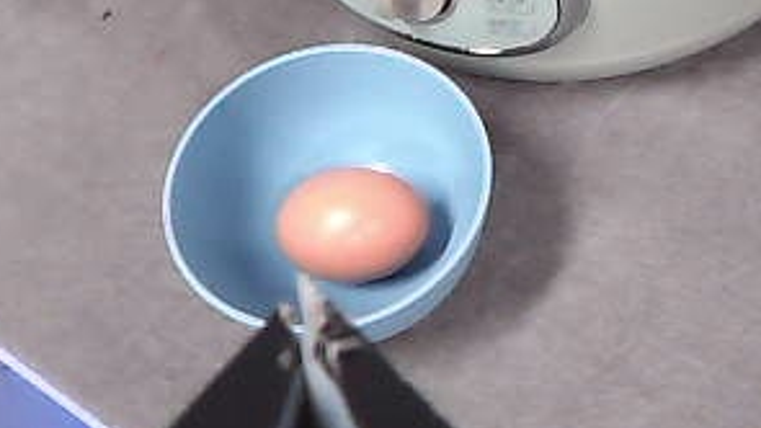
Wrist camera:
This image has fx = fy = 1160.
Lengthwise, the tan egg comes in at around 5.9cm.
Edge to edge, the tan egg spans 4.2cm.
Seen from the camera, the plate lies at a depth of 45.0cm.
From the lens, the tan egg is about 42.1cm away.
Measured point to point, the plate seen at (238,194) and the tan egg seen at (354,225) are 5.4cm apart.
